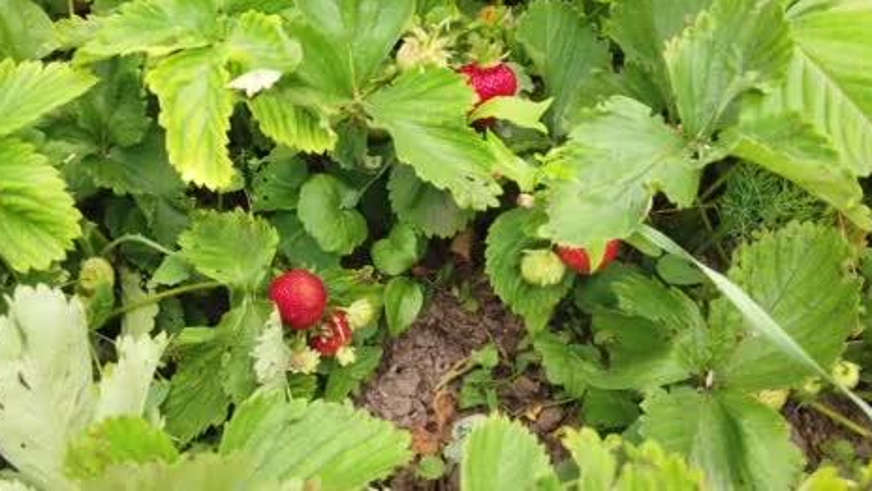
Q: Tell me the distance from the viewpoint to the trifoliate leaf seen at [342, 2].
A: 0.685 meters
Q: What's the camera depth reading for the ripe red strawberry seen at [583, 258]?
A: 0.704 meters
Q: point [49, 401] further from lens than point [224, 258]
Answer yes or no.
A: no
